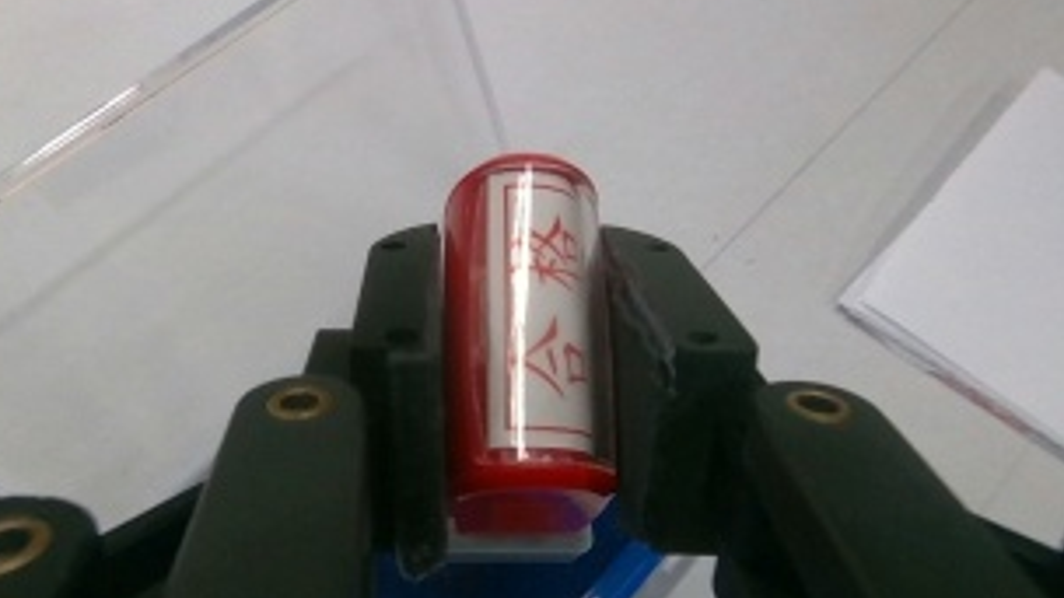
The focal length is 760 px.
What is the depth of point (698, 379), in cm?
8.3
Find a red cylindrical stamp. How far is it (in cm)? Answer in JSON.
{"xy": [523, 309], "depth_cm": 10.0}
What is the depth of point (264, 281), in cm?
21.9
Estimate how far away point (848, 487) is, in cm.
6.7
